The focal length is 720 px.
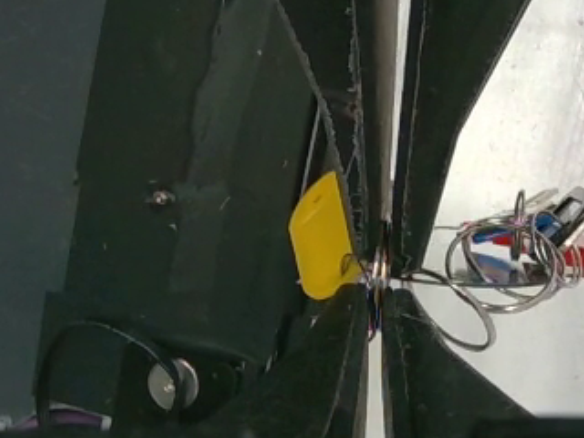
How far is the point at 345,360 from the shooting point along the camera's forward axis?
0.334 ft

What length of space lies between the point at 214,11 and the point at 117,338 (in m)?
0.196

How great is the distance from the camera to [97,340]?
439mm

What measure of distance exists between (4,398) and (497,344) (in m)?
0.299

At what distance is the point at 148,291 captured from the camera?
0.430 meters

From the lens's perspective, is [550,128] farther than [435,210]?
Yes

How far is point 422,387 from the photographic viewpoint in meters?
0.089

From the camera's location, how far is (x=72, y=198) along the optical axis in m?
0.442

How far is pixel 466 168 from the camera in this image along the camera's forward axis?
0.376m

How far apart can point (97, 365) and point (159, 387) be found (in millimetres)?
46

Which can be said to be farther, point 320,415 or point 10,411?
point 10,411

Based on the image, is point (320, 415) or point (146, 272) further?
point (146, 272)

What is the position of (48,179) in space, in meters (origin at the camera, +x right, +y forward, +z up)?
(-0.142, 0.446, 0.023)

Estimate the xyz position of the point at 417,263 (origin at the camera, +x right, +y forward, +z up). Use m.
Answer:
(0.025, 0.141, -0.009)

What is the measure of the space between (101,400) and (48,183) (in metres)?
0.132

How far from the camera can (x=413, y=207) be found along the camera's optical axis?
12.8cm

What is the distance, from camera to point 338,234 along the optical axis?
16.1cm

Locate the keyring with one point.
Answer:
(469, 300)
